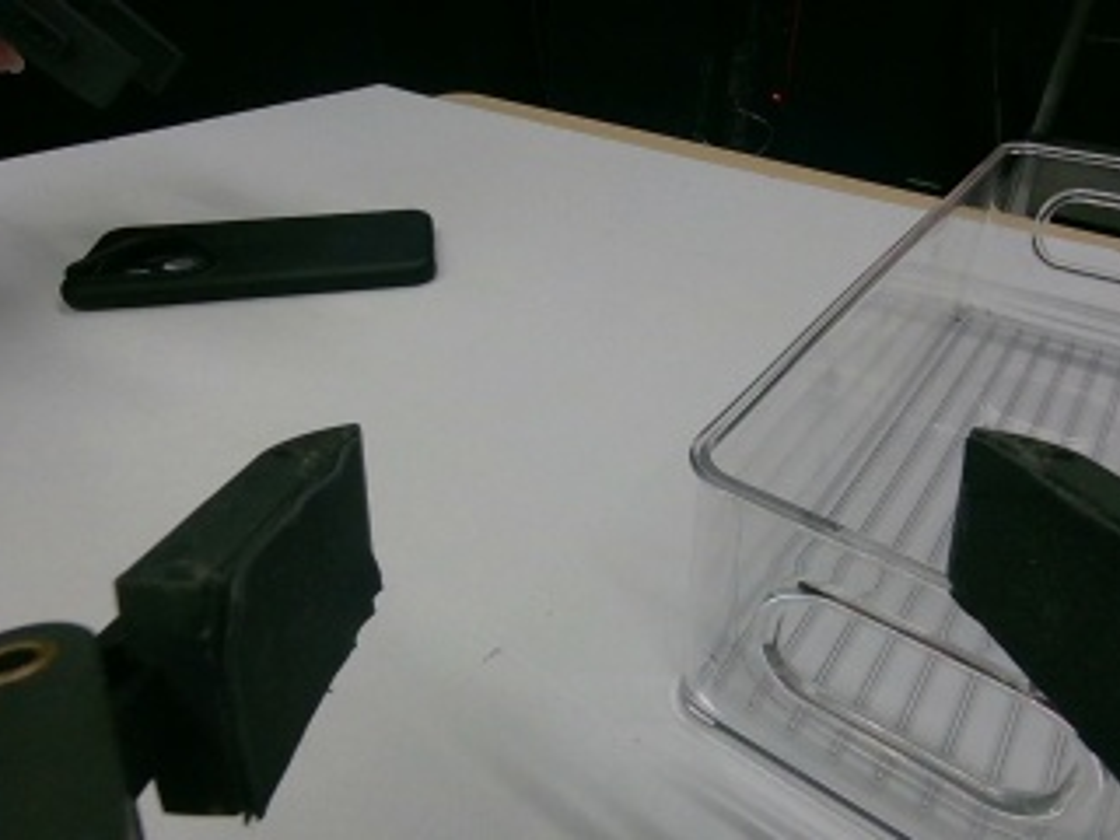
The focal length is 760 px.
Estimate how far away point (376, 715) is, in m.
0.176
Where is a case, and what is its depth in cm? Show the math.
Position in the image: (250, 257)
Edges: (63, 272), (433, 245)
Apparent size = sqrt((433 - 63)^2 + (272 - 245)^2) = 371 px
Real size ≈ 16.4 cm
Depth = focal length * real size / apparent size = 760 * 16.4 / 371 = 33.6 cm
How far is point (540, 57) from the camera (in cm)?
170.9
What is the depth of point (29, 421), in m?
0.268
